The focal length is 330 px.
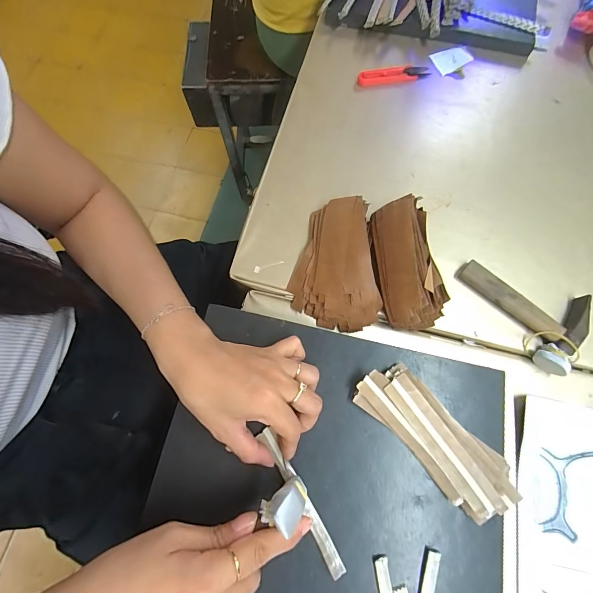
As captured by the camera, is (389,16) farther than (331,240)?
Yes

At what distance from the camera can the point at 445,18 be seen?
429mm

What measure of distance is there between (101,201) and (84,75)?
1.619 meters

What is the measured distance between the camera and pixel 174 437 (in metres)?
0.317

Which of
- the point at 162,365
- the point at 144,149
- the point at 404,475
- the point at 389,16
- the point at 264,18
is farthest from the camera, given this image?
the point at 144,149

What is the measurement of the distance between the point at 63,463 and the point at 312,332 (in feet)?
0.963

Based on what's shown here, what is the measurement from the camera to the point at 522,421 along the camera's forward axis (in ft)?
1.071

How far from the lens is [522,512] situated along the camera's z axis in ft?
0.999

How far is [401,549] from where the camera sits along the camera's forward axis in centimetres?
28.3

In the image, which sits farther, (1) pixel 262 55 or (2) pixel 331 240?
(1) pixel 262 55

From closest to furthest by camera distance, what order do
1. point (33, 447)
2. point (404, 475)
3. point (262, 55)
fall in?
point (404, 475) < point (33, 447) < point (262, 55)

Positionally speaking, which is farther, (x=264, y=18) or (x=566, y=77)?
(x=264, y=18)

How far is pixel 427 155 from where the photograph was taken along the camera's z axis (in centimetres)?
40.6

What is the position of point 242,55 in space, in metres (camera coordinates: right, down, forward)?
(-0.131, -0.591, 0.762)

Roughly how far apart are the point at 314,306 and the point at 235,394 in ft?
0.428

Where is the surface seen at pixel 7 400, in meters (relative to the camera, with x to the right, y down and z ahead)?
(-0.204, 0.072, 0.242)

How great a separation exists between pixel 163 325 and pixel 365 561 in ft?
0.839

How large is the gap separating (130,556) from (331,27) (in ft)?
2.107

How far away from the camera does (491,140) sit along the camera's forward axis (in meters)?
0.414

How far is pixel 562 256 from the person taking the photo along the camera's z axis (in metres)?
0.367

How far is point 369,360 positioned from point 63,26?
1.952 m

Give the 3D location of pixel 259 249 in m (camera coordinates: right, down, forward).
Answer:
(-0.042, -0.055, 0.374)

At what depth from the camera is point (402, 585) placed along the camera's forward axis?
0.905ft
